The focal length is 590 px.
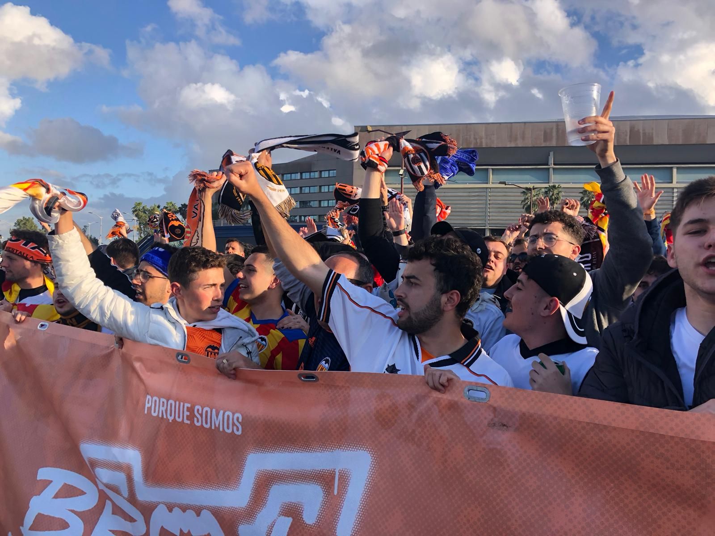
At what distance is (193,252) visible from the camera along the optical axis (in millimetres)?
3316

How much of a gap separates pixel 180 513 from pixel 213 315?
1127 mm

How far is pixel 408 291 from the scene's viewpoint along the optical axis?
2.73 metres

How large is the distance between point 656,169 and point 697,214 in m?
52.8

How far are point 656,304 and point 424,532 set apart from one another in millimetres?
1089

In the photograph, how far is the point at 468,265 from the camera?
110 inches

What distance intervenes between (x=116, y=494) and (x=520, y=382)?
6.28 feet

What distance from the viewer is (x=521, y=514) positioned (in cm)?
181

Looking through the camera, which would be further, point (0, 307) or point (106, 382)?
point (0, 307)

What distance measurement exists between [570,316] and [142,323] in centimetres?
220

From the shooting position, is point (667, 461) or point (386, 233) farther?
point (386, 233)

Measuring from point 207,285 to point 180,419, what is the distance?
0.89 meters

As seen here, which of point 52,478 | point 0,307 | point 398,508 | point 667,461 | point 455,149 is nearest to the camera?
point 667,461

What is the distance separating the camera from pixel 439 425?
200 cm

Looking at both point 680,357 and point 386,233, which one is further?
point 386,233

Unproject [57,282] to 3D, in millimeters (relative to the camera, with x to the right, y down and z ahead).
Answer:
(-1592, 75, 3145)

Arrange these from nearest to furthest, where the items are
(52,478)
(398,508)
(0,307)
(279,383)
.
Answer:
(398,508), (279,383), (52,478), (0,307)

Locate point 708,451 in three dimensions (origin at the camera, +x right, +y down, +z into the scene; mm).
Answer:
(943, 494, 1593)

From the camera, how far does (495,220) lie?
49312 mm

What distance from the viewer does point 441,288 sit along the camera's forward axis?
2727 millimetres

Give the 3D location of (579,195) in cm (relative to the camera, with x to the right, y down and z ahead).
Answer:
(1831, -594, 4881)

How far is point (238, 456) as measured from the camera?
236 cm

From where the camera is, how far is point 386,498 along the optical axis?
202cm
